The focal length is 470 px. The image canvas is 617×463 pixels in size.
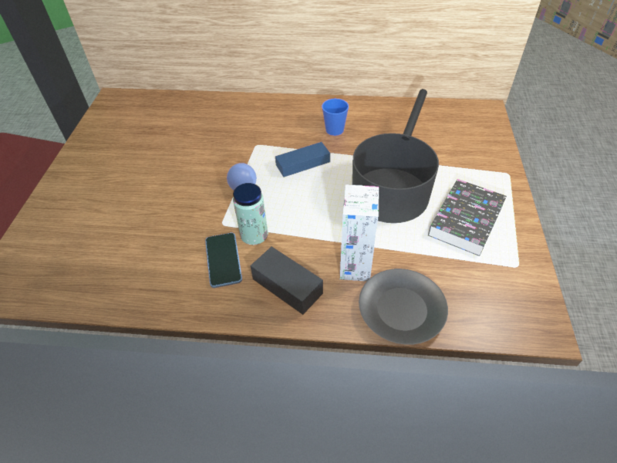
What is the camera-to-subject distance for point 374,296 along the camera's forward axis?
0.99 metres

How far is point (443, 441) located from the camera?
2.476 ft

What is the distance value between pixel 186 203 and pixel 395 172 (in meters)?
0.54

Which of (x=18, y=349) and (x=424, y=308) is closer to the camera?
(x=18, y=349)

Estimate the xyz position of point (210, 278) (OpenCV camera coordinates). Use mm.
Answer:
(-212, 103, 1027)

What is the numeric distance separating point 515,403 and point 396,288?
16.05 inches

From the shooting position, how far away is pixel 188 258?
107.6cm

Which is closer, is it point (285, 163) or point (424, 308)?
point (424, 308)

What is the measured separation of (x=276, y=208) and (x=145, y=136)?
0.49 metres

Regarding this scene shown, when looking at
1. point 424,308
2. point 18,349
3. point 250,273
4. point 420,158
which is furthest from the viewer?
point 420,158

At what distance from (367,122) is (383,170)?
219mm

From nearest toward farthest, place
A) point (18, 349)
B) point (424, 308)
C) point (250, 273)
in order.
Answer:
point (18, 349)
point (424, 308)
point (250, 273)

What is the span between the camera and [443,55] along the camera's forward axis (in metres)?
1.36

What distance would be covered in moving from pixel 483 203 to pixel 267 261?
0.53 metres

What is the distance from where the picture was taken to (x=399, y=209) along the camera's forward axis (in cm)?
109.2

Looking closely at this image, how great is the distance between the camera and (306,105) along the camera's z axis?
1.46 metres

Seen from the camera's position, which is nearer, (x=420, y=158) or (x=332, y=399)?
(x=332, y=399)

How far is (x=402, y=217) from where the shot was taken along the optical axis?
3.655 ft

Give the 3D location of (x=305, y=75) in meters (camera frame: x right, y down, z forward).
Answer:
(-0.008, -0.478, 1.445)

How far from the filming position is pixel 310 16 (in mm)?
1308

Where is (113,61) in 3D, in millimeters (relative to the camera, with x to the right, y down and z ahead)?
(-606, -529, 1470)

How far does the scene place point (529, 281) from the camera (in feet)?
3.32

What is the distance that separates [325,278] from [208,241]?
0.938 ft
